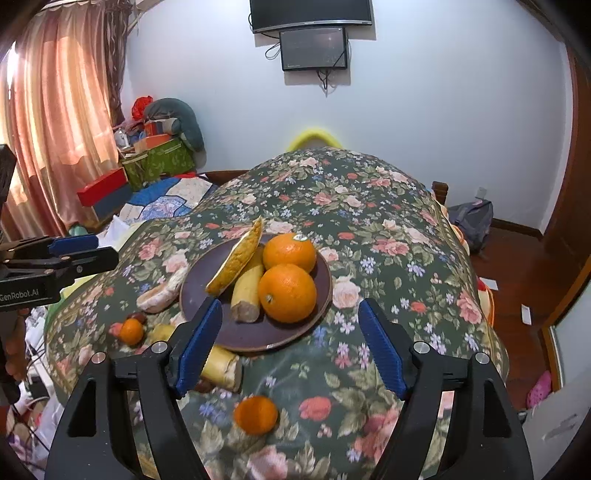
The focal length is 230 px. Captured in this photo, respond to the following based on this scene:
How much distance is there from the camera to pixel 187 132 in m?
1.44

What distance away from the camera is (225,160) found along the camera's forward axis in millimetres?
1658

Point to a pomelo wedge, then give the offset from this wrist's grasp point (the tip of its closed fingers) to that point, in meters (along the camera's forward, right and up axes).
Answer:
(236, 259), offset (0.127, -0.060, 0.021)

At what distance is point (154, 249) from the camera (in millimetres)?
354

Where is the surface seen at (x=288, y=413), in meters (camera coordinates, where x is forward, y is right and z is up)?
(0.164, 0.000, -0.150)

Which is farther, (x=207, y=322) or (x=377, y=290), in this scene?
(x=377, y=290)

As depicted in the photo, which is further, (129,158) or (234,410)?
(129,158)

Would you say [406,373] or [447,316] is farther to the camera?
[447,316]

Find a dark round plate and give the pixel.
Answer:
(207, 273)

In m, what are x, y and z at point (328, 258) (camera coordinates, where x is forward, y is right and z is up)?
(0.316, 0.056, -0.019)

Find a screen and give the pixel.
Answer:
(314, 48)

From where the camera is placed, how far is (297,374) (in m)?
0.20

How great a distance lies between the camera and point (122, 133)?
134.5 centimetres

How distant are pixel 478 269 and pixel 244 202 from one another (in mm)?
1340

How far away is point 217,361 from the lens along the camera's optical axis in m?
0.18

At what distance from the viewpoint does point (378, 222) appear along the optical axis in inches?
16.08

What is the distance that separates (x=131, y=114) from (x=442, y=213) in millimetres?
2403

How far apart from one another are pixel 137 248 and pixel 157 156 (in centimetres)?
130.4

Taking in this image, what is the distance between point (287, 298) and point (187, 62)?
1.90m

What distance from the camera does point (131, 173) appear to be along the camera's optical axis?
136.1cm

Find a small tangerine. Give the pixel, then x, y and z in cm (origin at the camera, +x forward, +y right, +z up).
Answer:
(132, 331), at (21.0, -18.5, -10.3)
